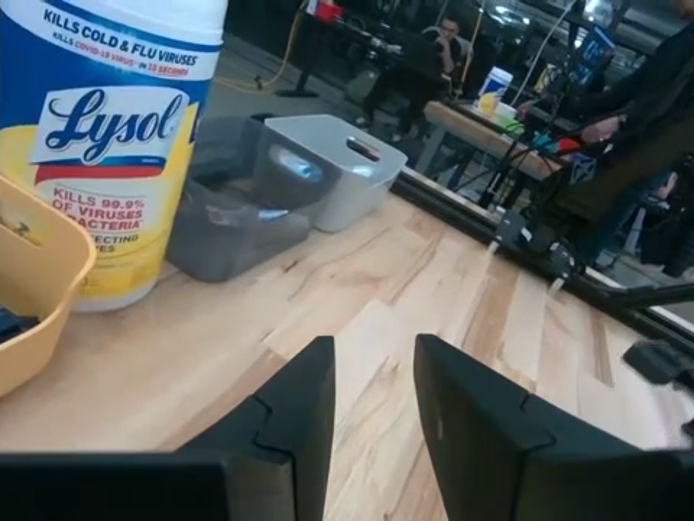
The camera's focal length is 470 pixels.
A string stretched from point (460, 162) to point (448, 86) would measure 1.222 m.
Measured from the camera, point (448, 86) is 3.805 m away.
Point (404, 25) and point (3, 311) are 4.525 m apart.
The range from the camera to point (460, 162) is 2.897 m.
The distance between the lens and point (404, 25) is 4.176 m.
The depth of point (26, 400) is 0.238 m.
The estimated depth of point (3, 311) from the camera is 0.235 m.
